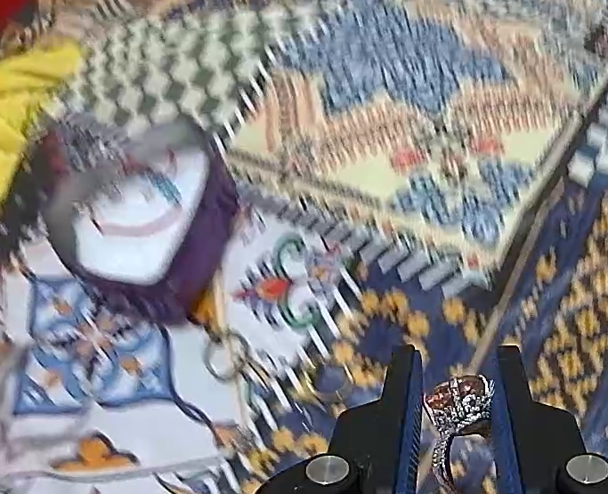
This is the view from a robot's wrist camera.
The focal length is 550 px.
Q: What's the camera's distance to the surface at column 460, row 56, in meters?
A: approx. 0.292 m
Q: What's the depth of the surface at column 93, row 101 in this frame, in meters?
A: approx. 0.348 m
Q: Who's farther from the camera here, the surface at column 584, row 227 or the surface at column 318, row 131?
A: the surface at column 318, row 131
